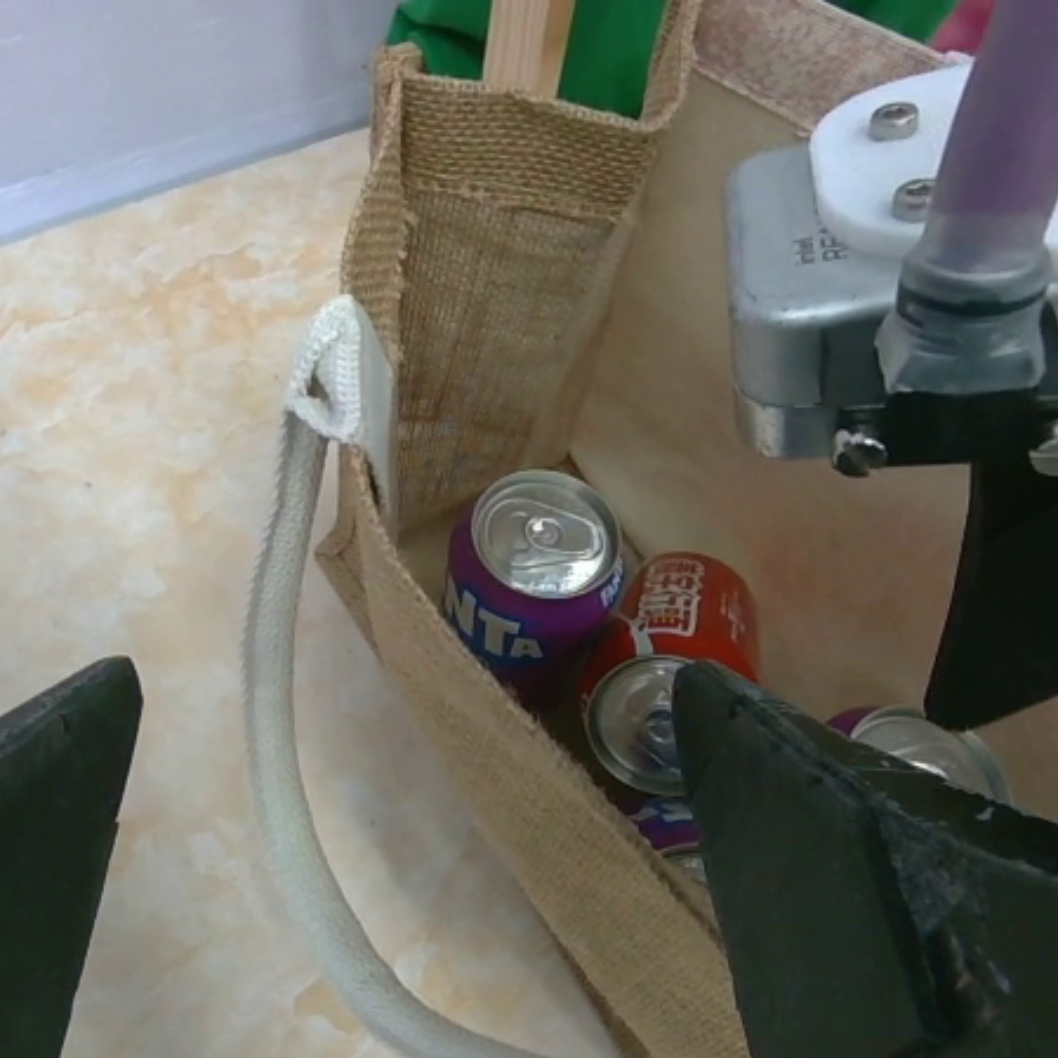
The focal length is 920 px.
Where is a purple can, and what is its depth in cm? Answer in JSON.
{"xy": [533, 554], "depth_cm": 32.5}
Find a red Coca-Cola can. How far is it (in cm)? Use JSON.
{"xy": [689, 611], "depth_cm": 33.0}
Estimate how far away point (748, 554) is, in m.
0.392
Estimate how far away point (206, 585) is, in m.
0.439
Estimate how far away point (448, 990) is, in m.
0.357
